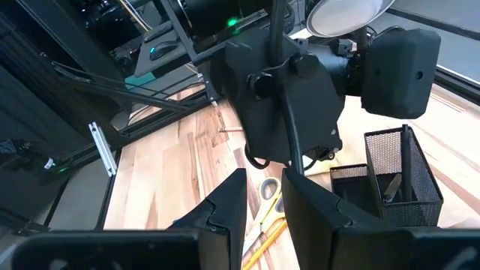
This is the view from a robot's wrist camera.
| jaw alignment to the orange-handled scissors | Right 3.1 centimetres and down 19.7 centimetres. |
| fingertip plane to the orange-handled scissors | 22.3 centimetres. |
